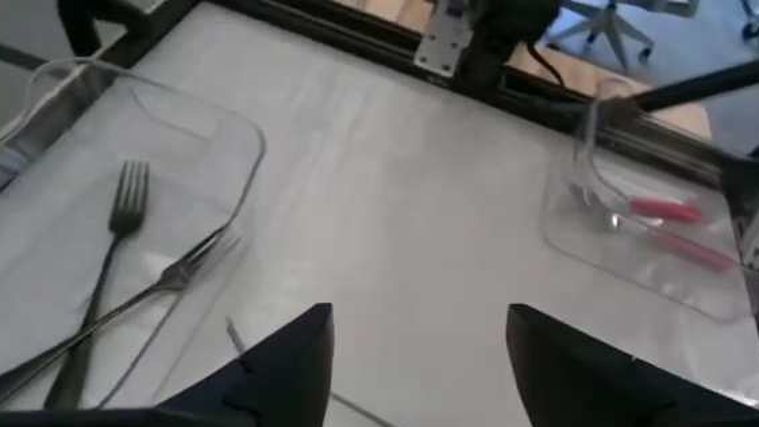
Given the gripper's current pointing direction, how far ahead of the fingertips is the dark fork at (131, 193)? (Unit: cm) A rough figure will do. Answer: Looks like 30 cm.
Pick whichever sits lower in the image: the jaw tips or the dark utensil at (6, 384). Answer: In the image, the dark utensil at (6, 384) appears lower than the jaw tips.
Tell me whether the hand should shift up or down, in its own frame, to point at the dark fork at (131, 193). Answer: It's down in the gripper's frame.
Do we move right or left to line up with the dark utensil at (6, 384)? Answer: left
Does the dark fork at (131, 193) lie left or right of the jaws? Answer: left
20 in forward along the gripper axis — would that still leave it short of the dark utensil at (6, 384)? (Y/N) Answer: N
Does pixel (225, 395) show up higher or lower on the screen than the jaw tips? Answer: In the picture, pixel (225, 395) appears lower than the jaw tips.
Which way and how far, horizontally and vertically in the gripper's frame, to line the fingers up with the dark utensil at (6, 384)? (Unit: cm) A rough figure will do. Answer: Move 28 cm left and 14 cm down.
